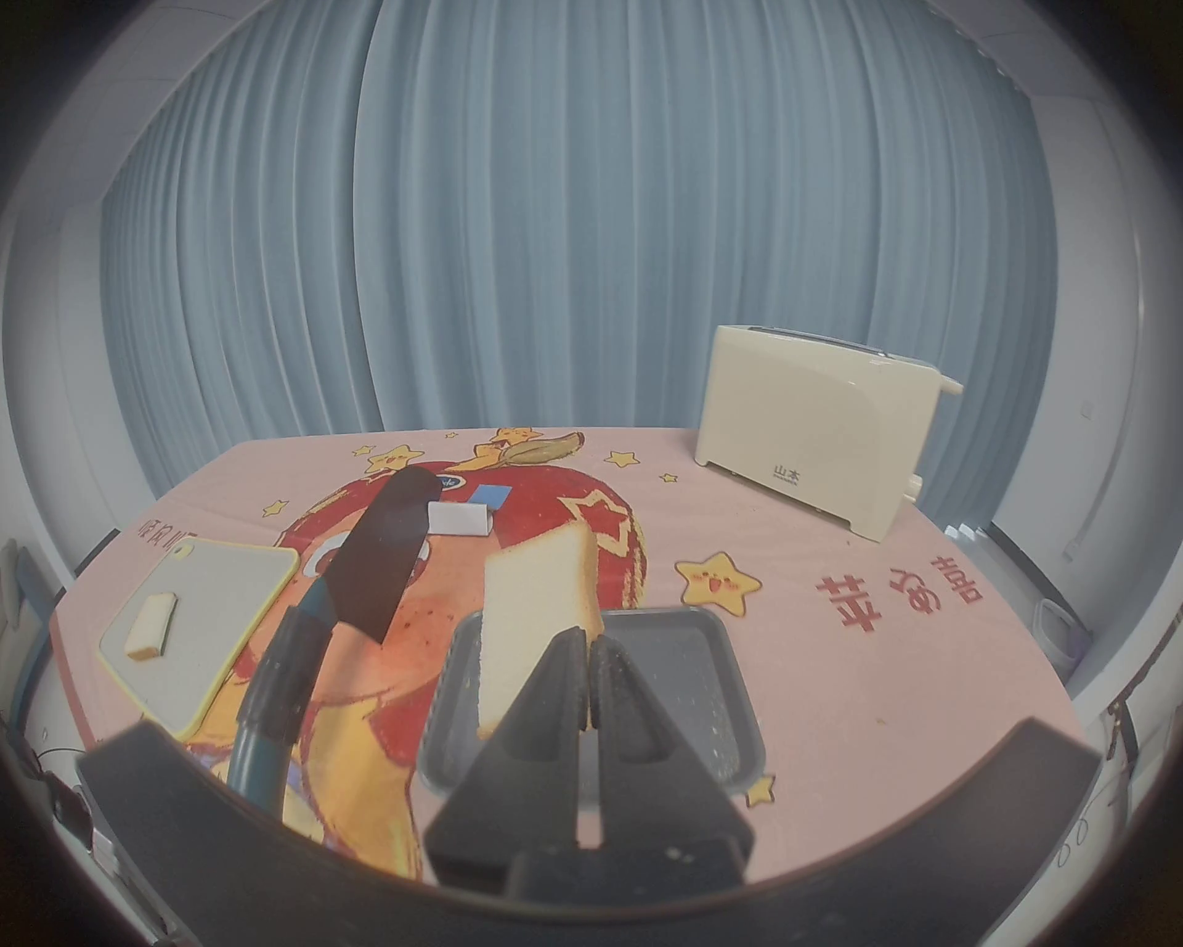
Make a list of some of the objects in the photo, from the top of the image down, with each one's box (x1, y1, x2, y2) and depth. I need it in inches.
white toaster: [695, 326, 962, 541], 9.1 in
small white box: [428, 502, 493, 536], 10.1 in
gray plastic tray: [417, 607, 765, 807], 6.4 in

